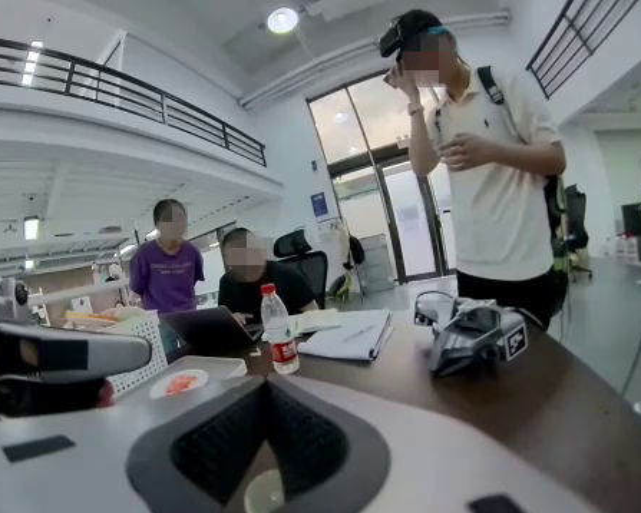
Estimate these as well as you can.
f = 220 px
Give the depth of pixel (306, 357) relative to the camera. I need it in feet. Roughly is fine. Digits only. 2
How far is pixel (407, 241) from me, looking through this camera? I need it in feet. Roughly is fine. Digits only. 13
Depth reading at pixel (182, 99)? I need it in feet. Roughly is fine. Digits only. 8
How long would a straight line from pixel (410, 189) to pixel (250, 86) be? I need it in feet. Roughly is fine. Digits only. 13
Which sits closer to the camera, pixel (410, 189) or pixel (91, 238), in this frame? pixel (91, 238)
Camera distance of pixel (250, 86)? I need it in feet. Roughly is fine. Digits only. 13
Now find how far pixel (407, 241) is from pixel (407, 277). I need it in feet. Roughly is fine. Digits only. 2
